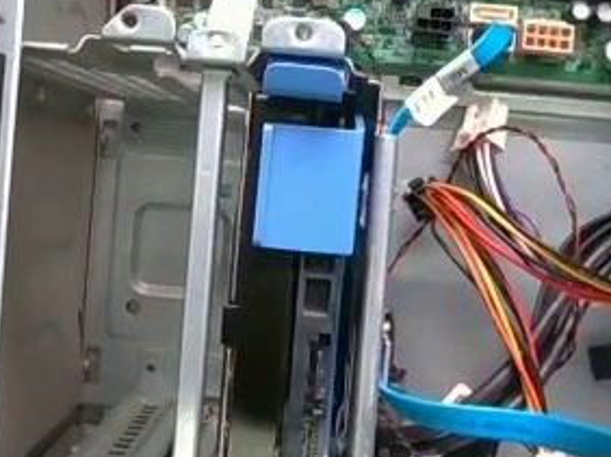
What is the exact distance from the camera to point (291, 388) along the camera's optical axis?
185 millimetres

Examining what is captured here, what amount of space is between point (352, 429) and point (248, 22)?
125 mm

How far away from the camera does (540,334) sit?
0.270m

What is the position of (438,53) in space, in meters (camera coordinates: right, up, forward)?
(0.049, 0.065, 0.312)

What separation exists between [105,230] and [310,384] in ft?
0.559

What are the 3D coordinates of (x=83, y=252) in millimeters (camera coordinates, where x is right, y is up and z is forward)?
(-83, -9, 325)

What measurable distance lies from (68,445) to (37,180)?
0.083m

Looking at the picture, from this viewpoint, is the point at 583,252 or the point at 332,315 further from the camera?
the point at 583,252

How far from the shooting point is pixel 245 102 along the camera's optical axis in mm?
184

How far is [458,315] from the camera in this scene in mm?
333

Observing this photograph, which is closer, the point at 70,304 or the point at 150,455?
the point at 150,455

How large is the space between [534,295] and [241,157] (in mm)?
149

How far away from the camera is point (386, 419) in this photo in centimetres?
27.8

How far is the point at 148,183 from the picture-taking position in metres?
0.332

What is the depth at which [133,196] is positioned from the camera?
13.10 inches

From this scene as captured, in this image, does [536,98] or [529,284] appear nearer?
[529,284]

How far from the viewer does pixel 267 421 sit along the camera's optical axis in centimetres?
18.5

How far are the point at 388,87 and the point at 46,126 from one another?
12.6 cm

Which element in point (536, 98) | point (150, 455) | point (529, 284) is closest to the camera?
point (150, 455)

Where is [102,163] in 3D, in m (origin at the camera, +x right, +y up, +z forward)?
(-0.078, 0.025, 0.332)

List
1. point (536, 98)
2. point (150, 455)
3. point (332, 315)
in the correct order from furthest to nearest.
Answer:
point (536, 98), point (150, 455), point (332, 315)

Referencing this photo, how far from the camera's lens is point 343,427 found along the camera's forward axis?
190mm
